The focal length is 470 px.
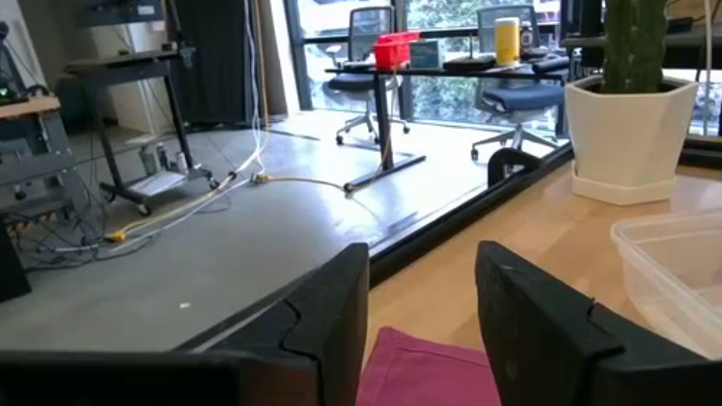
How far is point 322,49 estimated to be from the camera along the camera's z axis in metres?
4.273

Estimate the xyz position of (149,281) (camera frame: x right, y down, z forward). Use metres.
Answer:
(-0.917, 0.337, 2.080)

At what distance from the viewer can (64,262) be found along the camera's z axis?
2.340 m

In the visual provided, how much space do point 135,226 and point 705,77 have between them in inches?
103.79

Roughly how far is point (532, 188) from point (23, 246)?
2.814 meters

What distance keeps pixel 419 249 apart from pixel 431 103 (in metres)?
3.350

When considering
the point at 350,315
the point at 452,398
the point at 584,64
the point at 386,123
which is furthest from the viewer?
the point at 386,123

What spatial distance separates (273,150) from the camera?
375.2cm

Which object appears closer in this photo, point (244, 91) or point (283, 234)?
point (283, 234)

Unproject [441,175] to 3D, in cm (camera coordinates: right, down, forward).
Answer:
(49.9, -17.2, 288.0)

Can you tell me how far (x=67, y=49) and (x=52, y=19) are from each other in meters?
0.245

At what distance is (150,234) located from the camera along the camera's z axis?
2.535 metres

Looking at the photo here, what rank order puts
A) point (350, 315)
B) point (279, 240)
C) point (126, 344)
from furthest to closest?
point (279, 240), point (126, 344), point (350, 315)

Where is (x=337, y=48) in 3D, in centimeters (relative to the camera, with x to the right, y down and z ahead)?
(-21.3, -139.7, 418.3)

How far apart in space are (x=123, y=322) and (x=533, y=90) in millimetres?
2414

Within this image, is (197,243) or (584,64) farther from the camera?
(197,243)

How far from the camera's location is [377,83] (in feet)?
9.304

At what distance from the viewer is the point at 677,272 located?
1.215 ft

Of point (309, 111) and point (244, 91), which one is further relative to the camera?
point (309, 111)

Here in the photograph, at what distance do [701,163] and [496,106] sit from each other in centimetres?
240.6

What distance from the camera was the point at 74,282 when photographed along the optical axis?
2.141 meters

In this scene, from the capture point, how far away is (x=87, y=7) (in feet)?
8.062

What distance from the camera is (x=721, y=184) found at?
0.559 meters
